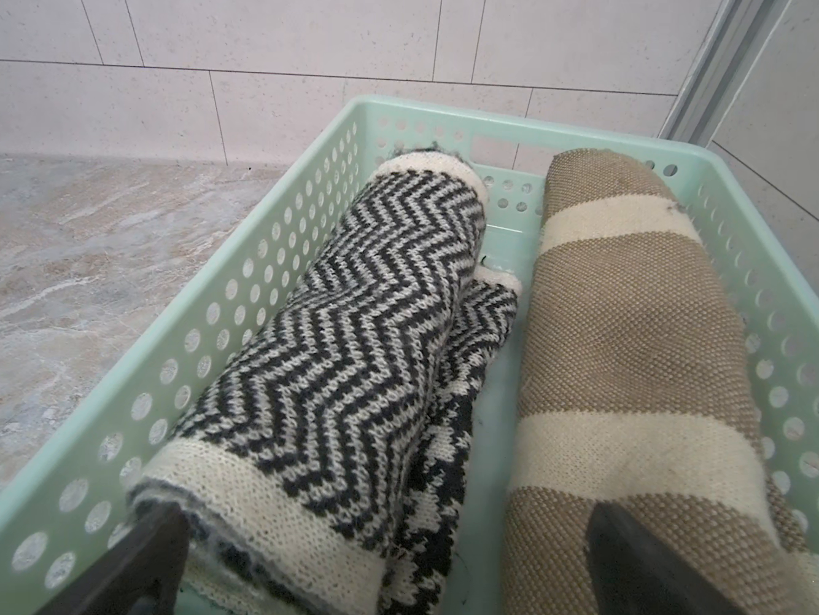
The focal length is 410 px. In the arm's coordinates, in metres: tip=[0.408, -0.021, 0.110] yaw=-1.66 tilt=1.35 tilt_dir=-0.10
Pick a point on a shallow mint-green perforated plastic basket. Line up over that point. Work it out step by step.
Shallow mint-green perforated plastic basket: at (223, 304)
Spot straight below the gripper: (387, 589)
Offset right in the picture ≈ -0.071 m
Offset up in the picture ≈ 0.083 m
Picture right, in the arm's axes = (cos(yaw), sin(yaw)) = (cos(-1.66), sin(-1.66)) = (-0.089, -0.996)
Picture up, in the arm's axes = (-sin(yaw), cos(yaw)) = (0.996, -0.089)
Move = offset right × picture right + offset up × picture up = -0.071 × (-0.089, -0.996) + 0.083 × (0.996, -0.089) = (0.089, 0.063) m
Target = tip + move = (0.408, -0.021) + (0.089, 0.063) = (0.497, 0.042) m
Distance to move = √(0.089² + 0.063²) = 0.109 m
Lined up before moving (within 0.02 m)? 0.109 ≥ 0.02, so no
